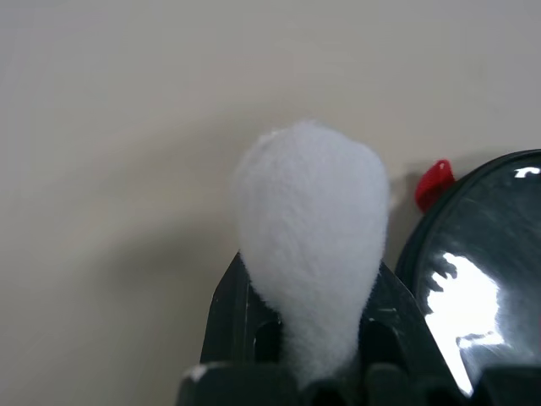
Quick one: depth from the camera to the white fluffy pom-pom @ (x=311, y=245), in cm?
around 5.8 cm
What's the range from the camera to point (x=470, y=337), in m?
around 0.123 m
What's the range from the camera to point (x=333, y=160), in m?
around 0.063 m
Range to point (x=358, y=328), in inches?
around 2.5 in
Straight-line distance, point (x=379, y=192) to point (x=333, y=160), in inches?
around 0.5 in
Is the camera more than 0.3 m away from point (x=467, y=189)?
no
